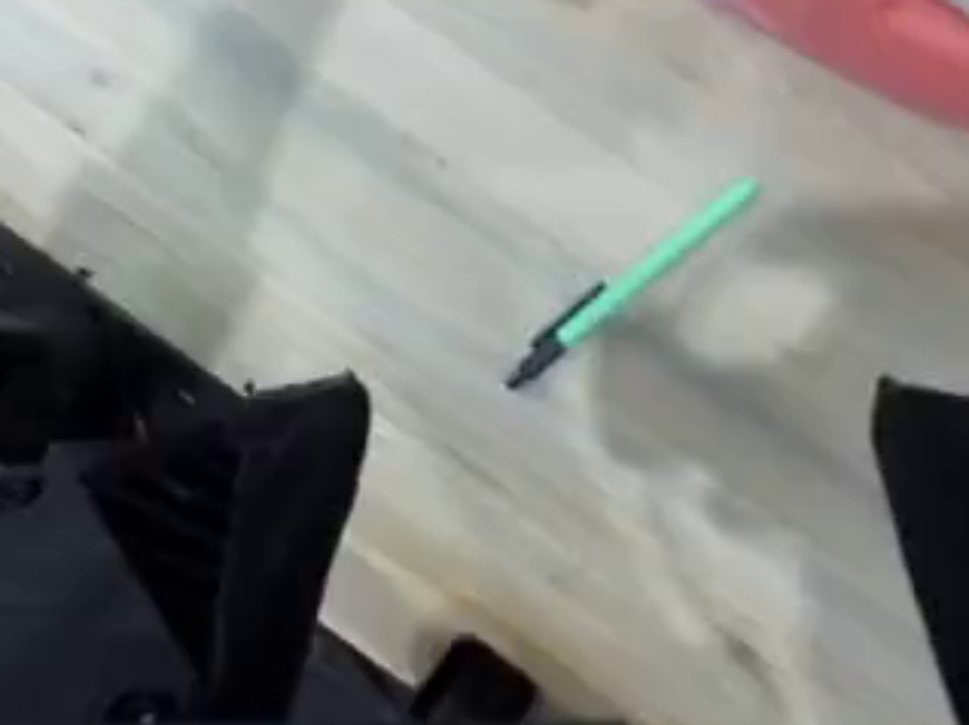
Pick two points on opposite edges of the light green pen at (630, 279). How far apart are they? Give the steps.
Real size ≈ 14.3 cm
Edge pixels: (506, 379), (753, 181)
Apparent size = √((753 − 506)² + (379 − 181)²) = 317 px
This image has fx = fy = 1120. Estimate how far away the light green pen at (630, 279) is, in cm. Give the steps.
Distance from the camera = focal length × real size / apparent size = 1120 × 14.3 / 317 = 50.5 cm
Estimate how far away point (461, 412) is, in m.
0.525
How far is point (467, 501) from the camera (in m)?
0.528
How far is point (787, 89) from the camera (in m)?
0.489
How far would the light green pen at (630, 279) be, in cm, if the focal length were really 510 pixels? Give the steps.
Distance from the camera = focal length × real size / apparent size = 510 × 14.3 / 317 = 23.0 cm
